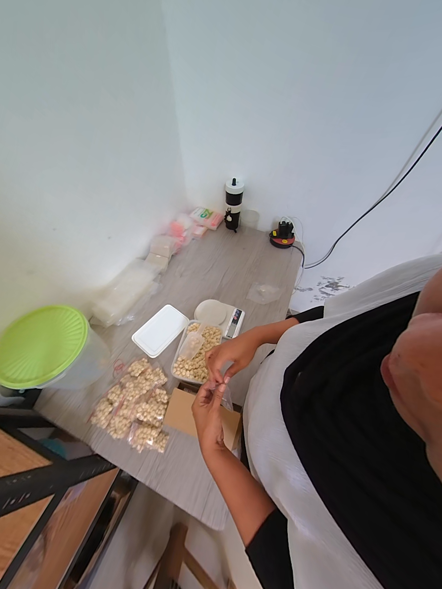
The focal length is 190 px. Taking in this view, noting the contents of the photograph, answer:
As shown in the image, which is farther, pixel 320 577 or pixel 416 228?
pixel 416 228

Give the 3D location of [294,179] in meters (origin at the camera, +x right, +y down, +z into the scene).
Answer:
(0.313, -0.486, 0.819)

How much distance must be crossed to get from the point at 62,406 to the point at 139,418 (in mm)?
261

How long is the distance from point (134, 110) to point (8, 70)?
1.205 feet

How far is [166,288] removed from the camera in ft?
2.697

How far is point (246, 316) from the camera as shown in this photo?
0.757 meters

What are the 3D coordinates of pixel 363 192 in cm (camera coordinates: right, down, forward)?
(65.0, -46.7, 88.2)

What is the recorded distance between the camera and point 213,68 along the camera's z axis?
1.761 feet

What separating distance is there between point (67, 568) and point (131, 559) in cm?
46.6

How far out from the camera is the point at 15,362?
0.465m

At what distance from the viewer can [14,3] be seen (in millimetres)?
555

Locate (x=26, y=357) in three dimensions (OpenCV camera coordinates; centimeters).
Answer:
(-48.0, 15.4, 47.6)

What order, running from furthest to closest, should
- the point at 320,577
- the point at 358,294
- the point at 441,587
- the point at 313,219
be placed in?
1. the point at 313,219
2. the point at 358,294
3. the point at 320,577
4. the point at 441,587

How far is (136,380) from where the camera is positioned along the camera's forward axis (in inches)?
23.25

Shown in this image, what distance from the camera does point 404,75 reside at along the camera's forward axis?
1.397 ft

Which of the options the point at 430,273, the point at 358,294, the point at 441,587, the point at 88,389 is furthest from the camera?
the point at 88,389

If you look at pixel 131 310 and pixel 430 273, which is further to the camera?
pixel 131 310

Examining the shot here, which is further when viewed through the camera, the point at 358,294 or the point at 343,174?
the point at 343,174

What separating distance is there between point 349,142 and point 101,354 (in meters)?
1.075

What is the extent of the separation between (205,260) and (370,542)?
0.878 metres

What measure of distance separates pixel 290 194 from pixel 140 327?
0.881 m

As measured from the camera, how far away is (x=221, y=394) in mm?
425

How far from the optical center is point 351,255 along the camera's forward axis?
1.000m
